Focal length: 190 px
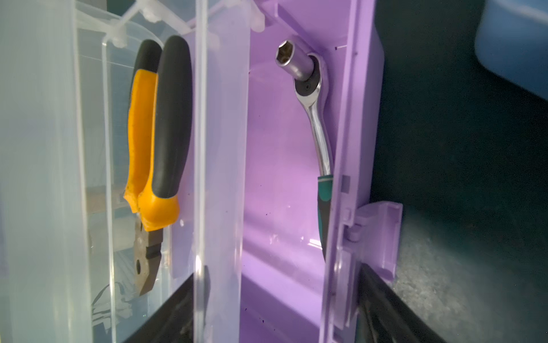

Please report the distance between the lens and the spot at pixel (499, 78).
102mm

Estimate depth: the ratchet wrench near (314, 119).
139mm

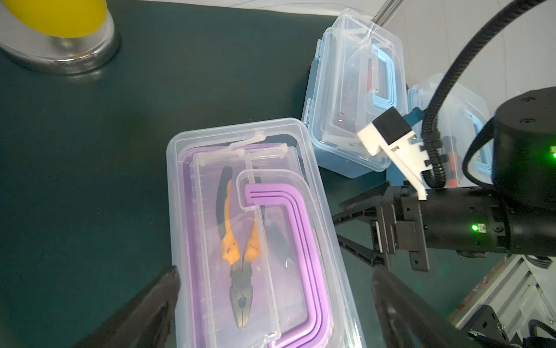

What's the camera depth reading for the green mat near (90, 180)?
252mm

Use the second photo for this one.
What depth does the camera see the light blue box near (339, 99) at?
291mm

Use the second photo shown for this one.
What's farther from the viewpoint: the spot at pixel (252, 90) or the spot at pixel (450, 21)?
the spot at pixel (450, 21)

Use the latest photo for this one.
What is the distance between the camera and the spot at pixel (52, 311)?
206mm

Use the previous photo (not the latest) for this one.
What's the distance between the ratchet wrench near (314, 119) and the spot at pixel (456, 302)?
137mm

